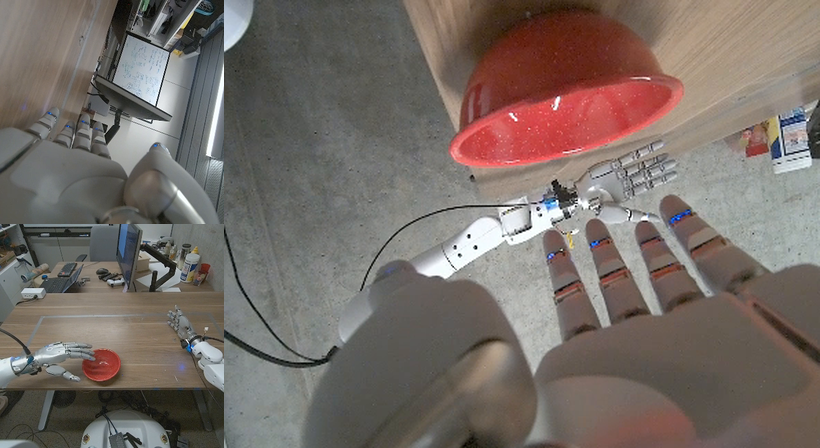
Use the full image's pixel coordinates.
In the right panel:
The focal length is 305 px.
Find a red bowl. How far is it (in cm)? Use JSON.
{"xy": [566, 92], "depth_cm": 14.3}
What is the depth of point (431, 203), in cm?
102.2
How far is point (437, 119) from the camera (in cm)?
100.4
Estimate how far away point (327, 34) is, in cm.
92.7
